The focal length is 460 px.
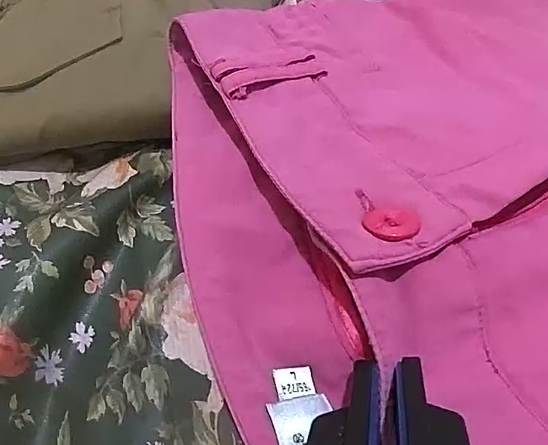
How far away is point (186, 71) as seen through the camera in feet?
0.693

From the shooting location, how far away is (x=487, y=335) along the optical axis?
0.407 ft

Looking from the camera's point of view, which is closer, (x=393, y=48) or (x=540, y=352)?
(x=540, y=352)

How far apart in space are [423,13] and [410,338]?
21.6 centimetres

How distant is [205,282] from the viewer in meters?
0.143

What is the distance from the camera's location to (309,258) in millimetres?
144

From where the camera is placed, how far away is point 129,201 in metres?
0.195

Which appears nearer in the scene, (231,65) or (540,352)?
(540,352)

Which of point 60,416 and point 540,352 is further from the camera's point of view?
point 60,416

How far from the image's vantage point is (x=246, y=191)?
165 mm

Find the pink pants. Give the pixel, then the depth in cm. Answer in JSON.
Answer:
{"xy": [536, 241], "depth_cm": 14.0}

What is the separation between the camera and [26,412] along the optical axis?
150 mm

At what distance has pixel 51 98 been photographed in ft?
0.680

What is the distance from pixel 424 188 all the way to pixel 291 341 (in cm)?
6.7

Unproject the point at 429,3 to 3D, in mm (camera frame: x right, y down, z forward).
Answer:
(90, -141, 254)

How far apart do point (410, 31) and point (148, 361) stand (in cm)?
22.4

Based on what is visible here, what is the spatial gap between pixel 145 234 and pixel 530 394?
16.1cm

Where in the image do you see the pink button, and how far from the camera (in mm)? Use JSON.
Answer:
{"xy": [391, 224], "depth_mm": 134}

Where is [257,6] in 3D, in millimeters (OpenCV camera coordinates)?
(-17, -143, 282)

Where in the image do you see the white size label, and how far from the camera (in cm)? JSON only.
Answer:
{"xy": [294, 383], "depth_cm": 11.9}
